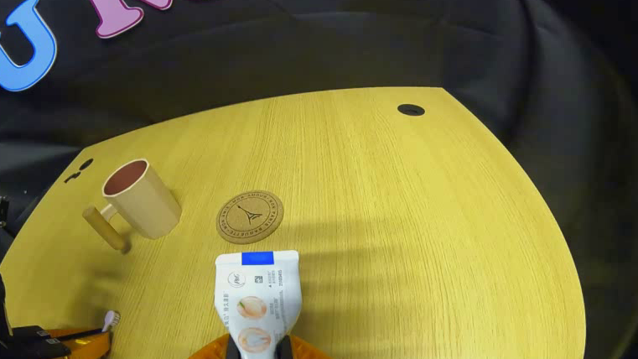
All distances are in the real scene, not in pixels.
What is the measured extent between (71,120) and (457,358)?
3.275 feet

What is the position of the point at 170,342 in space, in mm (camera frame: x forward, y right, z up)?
(193, -142, -184)

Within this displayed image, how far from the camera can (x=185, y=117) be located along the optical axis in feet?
2.083

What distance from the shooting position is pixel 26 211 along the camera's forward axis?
1.996 ft

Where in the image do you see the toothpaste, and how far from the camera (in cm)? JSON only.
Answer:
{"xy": [257, 295], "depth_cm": 11.7}

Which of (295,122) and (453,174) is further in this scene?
(295,122)

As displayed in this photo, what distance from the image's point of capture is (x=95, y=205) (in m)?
0.400

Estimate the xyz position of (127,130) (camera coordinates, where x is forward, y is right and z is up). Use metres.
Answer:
(0.629, -0.532, 0.189)

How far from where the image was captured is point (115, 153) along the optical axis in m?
0.561

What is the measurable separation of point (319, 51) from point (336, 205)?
15.75 inches

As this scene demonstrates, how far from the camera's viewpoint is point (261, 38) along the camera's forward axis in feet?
1.585

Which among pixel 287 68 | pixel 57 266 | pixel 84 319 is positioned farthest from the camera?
pixel 287 68

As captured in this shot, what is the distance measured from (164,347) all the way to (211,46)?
60.0 cm

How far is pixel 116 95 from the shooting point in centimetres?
51.7

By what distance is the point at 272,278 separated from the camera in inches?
4.92

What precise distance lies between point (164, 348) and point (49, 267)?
34.4cm

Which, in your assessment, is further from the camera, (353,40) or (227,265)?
(353,40)

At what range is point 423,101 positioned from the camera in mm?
538
